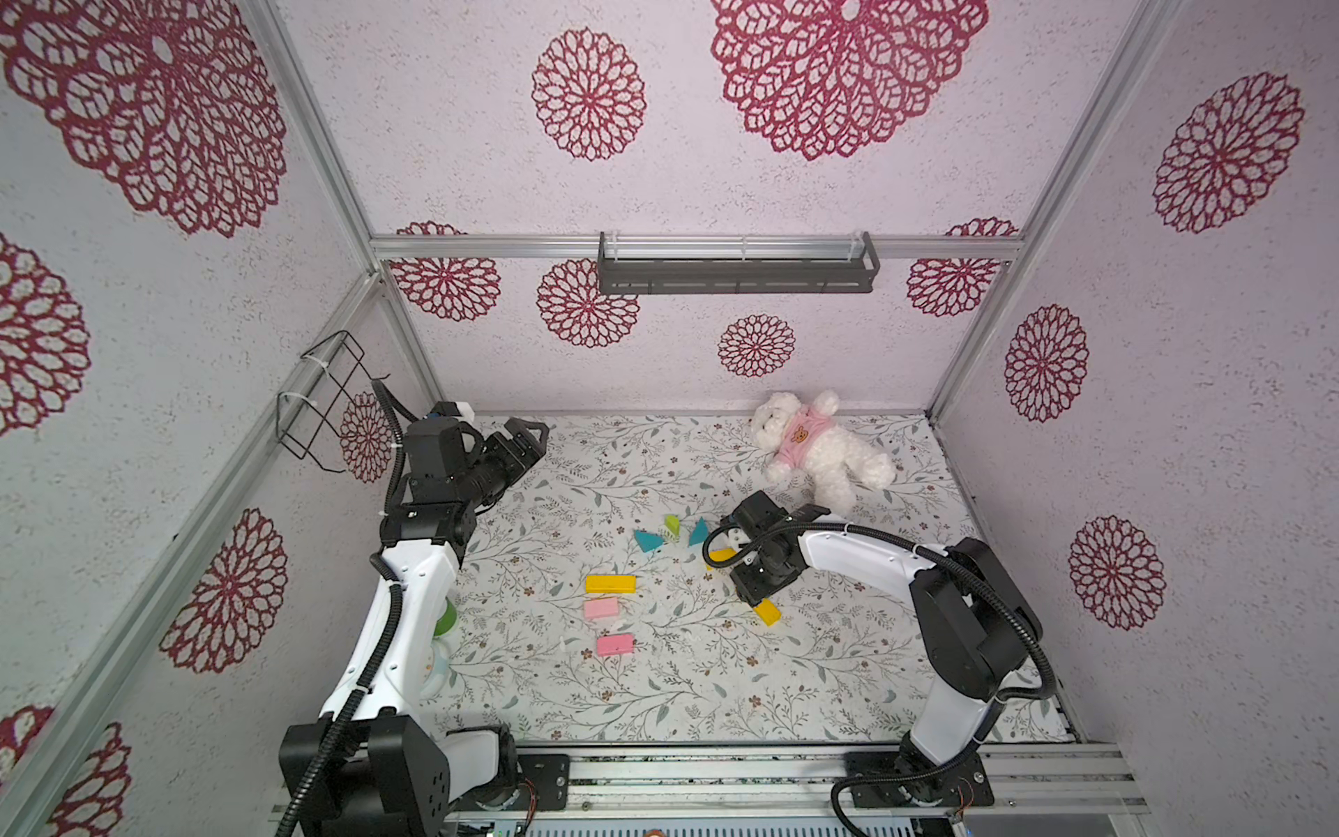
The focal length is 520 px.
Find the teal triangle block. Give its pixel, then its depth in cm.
(649, 542), 102.2 cm
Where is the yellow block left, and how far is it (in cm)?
(597, 584), 95.5 cm
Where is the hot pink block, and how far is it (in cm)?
(624, 645), 88.0 cm
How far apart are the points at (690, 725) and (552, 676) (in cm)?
23.7
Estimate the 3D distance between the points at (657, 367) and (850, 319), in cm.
42.8
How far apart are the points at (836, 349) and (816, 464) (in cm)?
27.6
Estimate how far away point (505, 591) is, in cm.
95.2
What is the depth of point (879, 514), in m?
1.060
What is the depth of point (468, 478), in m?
0.644
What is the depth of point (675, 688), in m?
0.846
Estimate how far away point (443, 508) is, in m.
0.564
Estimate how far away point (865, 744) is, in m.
0.802
